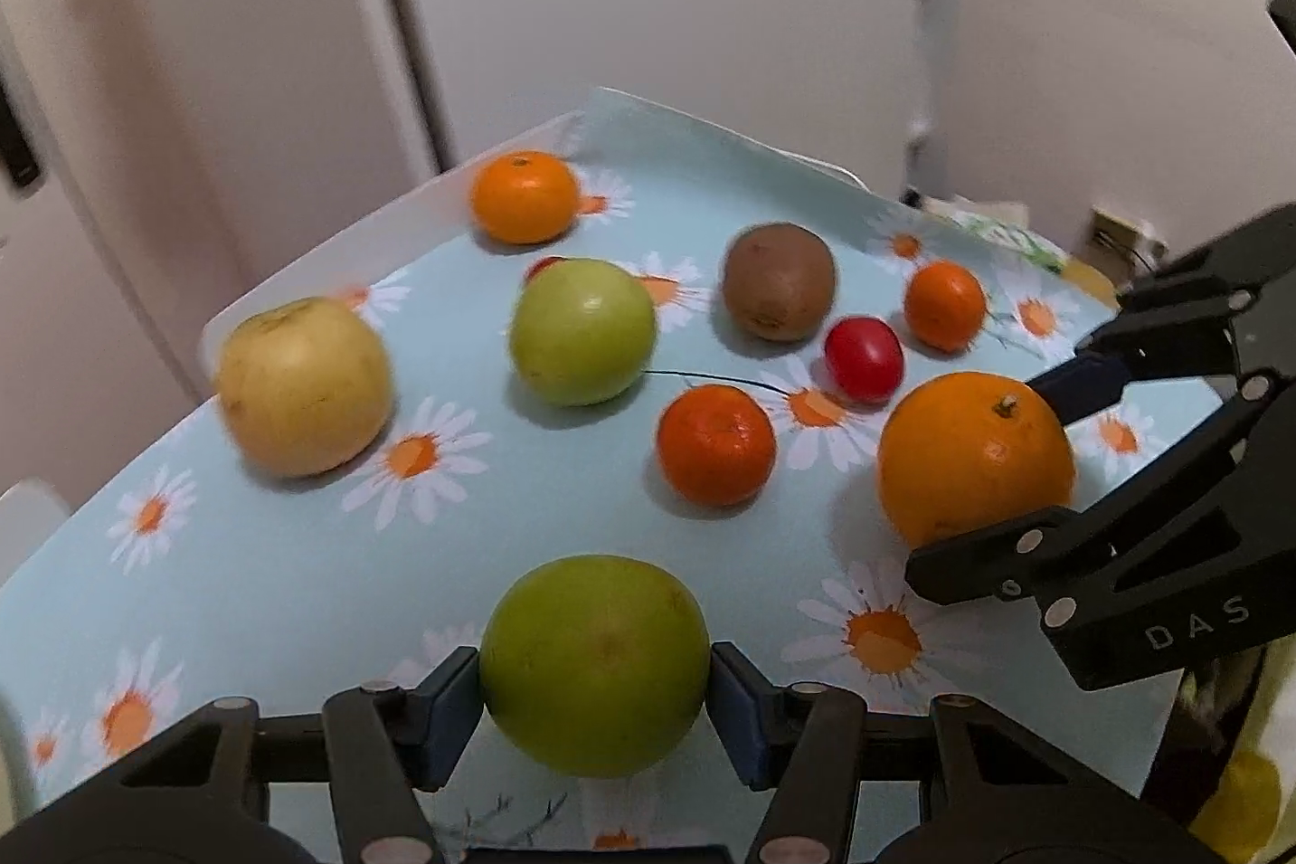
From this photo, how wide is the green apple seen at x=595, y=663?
46 mm.
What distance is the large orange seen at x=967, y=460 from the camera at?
154 mm.
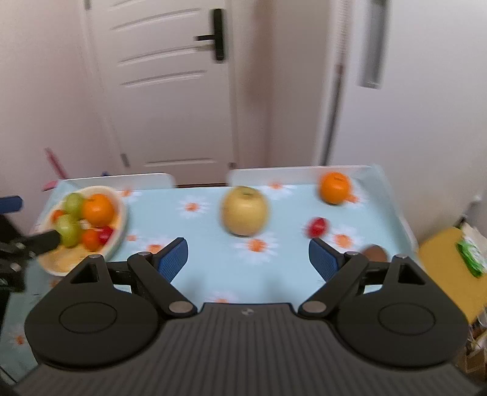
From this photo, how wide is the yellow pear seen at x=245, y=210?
72 mm.
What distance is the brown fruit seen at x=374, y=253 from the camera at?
263 mm.
